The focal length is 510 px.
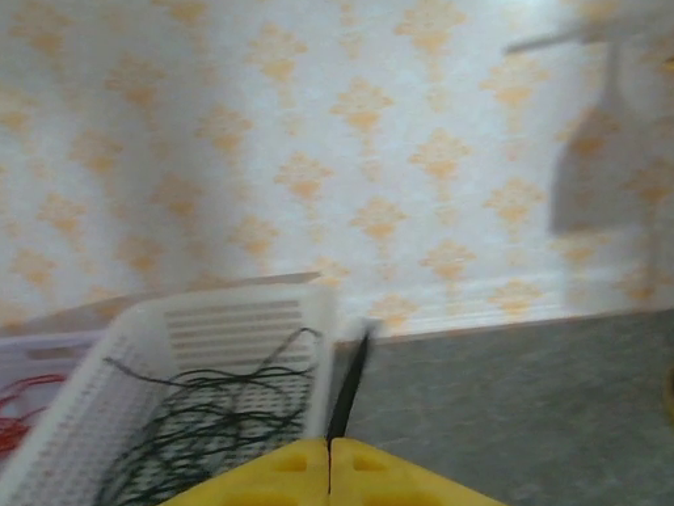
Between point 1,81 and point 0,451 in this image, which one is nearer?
point 1,81

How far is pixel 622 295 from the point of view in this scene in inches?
23.31

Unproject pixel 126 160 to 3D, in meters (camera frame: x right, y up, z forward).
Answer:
(-0.224, 0.098, 0.546)

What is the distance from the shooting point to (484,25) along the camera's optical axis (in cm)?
46.1

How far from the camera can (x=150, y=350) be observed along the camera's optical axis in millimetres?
602

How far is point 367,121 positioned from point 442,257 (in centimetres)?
17.7

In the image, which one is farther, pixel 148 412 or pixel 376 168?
pixel 148 412

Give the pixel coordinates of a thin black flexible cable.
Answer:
(348, 382)

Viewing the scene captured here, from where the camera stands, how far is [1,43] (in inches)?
19.37

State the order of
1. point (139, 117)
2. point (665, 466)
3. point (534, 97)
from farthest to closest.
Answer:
point (139, 117)
point (534, 97)
point (665, 466)

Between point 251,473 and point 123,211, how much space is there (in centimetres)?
55.8

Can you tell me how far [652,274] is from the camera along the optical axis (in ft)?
1.891

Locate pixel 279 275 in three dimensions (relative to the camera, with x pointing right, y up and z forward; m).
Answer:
(-0.068, -0.028, 0.608)

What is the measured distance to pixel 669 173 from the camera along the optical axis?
0.518 m

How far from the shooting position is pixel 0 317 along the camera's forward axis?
0.667 meters

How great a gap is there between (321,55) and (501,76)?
16.8 centimetres

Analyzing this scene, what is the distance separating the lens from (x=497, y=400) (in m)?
0.520

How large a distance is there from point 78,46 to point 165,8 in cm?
9.7
